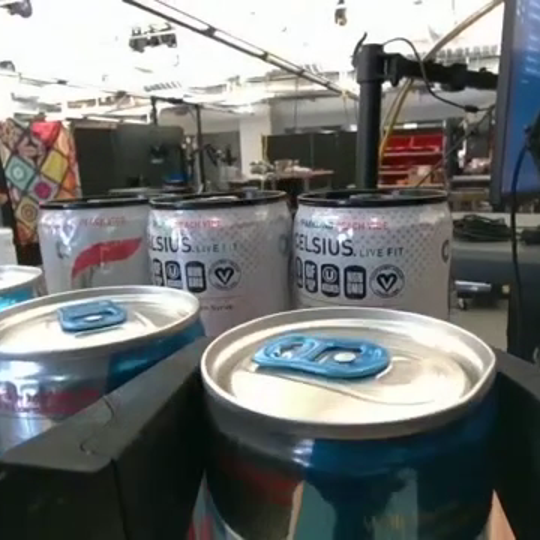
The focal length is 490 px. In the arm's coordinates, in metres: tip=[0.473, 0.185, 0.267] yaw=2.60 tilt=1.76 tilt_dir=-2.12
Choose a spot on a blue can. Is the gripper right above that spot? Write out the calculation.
Blue can: at (350, 360)
Where the gripper would land: (340, 359)
Gap right in the image ≈ 0.000 m
Gap up in the image ≈ -0.020 m
Image right, in the arm's axes = (cos(yaw), sin(yaw)) = (cos(2.60), sin(2.60)) = (-0.857, 0.516)
Image up, in the arm's axes = (-sin(yaw), cos(yaw)) = (-0.516, -0.857)
Move = gap right × image right + gap up × image up = 0.000 × (-0.857, 0.516) + (-0.020) × (-0.516, -0.857) = (0.010, 0.017) m
Goal = tip + move = (0.473, 0.185) + (0.010, 0.017) = (0.483, 0.202) m
Distance to move = √(0.010² + 0.017²) = 0.01972 m
Lined up (within 0.02 m)? 0.01972 < 0.02, so yes
